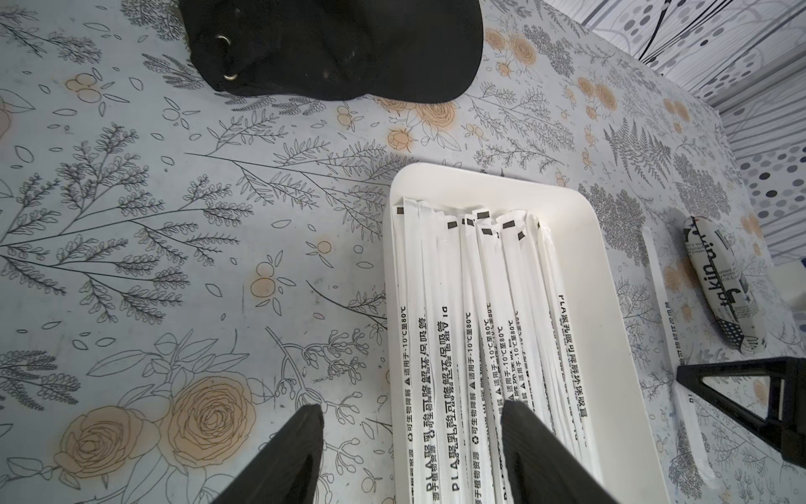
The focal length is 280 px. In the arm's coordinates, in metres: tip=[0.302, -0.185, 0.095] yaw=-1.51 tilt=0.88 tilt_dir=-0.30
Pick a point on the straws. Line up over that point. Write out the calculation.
Straws: pixel (440, 305)
Where the gripper would land: (351, 389)
Offset right in the image ≈ 0.056 m
Offset up in the image ≈ 0.049 m
Image right, in the arm's axes = (cos(yaw), sin(yaw)) = (cos(-1.51), sin(-1.51)) = (0.061, -0.998)
Image up, in the arm's axes = (-sin(yaw), cos(yaw)) = (0.998, 0.061)
Move = offset right × image right + offset up × image up = 0.056 × (0.061, -0.998) + 0.049 × (0.998, 0.061) = (0.052, -0.053) m
Goal = tip + move = (0.302, -0.185) + (0.052, -0.053) = (0.354, -0.238) m
Length of the move = √(0.052² + (-0.053)²) = 0.074 m
Already lined up (within 0.02 m)? 0.074 ≥ 0.02, so no
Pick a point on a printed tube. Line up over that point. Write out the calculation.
Printed tube: pixel (715, 283)
Where the gripper would land: (351, 389)
Offset right in the image ≈ 0.410 m
Offset up in the image ≈ 0.092 m
Image right, in the arm's axes = (cos(yaw), sin(yaw)) = (cos(-1.51), sin(-1.51)) = (0.061, -0.998)
Image up, in the arm's axes = (-sin(yaw), cos(yaw)) = (0.998, 0.061)
Move = offset right × image right + offset up × image up = 0.410 × (0.061, -0.998) + 0.092 × (0.998, 0.061) = (0.117, -0.404) m
Goal = tip + move = (0.302, -0.185) + (0.117, -0.404) = (0.419, -0.589) m
Length of the move = √(0.117² + (-0.404)²) = 0.421 m
Already lined up (within 0.02 m)? 0.421 ≥ 0.02, so no
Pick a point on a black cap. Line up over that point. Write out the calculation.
Black cap: pixel (331, 48)
Where the gripper would land: (351, 389)
Offset right in the image ≈ -0.035 m
Offset up in the image ≈ 0.198 m
Image right, in the arm's axes = (cos(yaw), sin(yaw)) = (cos(-1.51), sin(-1.51)) = (0.061, -0.998)
Image up, in the arm's axes = (-sin(yaw), cos(yaw)) = (0.998, 0.061)
Move = offset right × image right + offset up × image up = -0.035 × (0.061, -0.998) + 0.198 × (0.998, 0.061) = (0.195, 0.047) m
Goal = tip + move = (0.302, -0.185) + (0.195, 0.047) = (0.497, -0.138) m
Length of the move = √(0.195² + 0.047²) = 0.201 m
Already lined up (within 0.02 m)? 0.201 ≥ 0.02, so no
